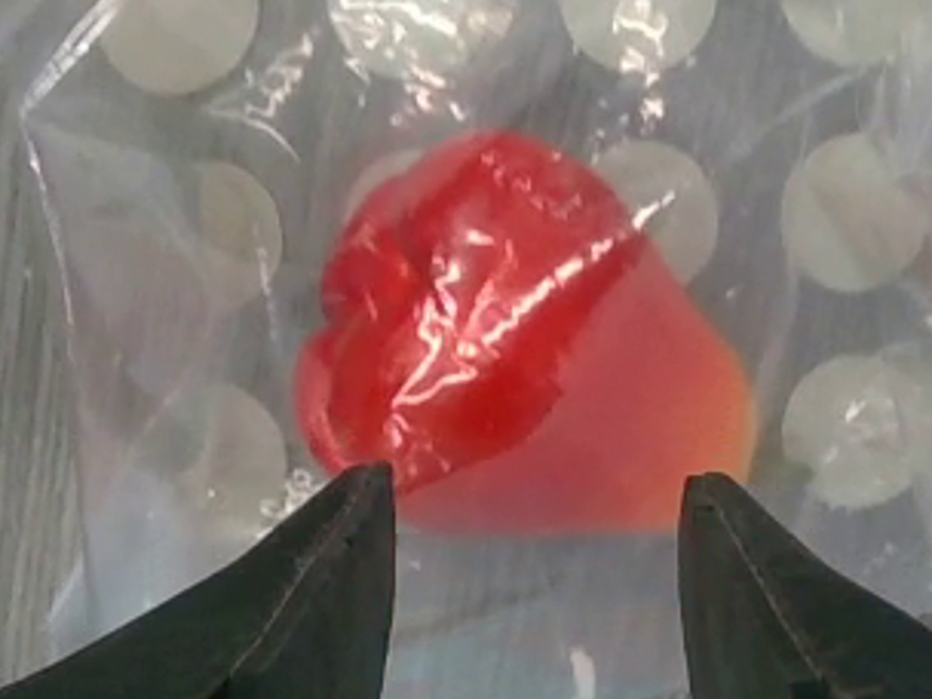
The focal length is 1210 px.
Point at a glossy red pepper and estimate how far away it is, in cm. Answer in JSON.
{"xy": [510, 351], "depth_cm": 17.0}
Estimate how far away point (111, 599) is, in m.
0.233
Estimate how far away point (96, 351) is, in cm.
22.3
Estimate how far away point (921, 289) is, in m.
0.233
